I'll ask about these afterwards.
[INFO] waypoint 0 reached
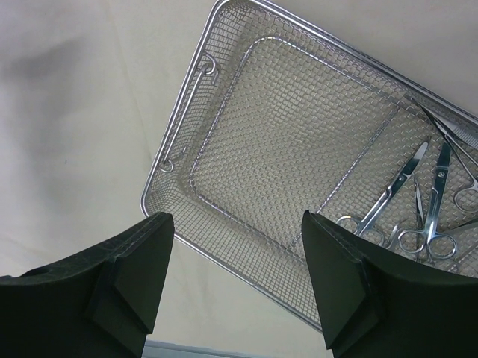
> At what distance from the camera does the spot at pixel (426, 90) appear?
about 8.4 inches
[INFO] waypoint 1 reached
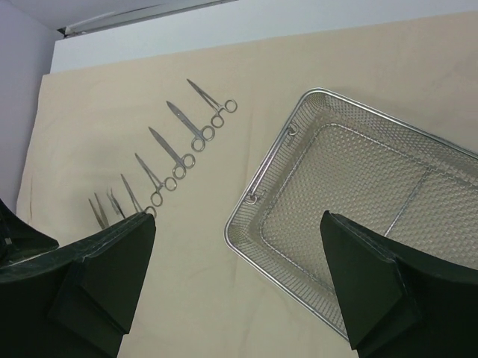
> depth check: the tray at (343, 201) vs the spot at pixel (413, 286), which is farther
the tray at (343, 201)
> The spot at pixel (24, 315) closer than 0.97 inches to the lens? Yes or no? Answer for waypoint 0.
no
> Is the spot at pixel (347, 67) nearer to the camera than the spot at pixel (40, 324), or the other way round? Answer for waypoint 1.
the spot at pixel (40, 324)
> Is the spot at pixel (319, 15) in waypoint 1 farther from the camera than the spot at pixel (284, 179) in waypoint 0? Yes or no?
yes
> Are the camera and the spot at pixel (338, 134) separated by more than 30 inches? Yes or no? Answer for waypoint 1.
no
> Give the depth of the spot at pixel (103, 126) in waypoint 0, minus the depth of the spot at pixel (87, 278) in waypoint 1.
12.1 inches
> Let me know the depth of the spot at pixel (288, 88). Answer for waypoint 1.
about 18.8 inches
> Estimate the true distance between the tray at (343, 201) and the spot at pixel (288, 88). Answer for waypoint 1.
about 7.9 inches
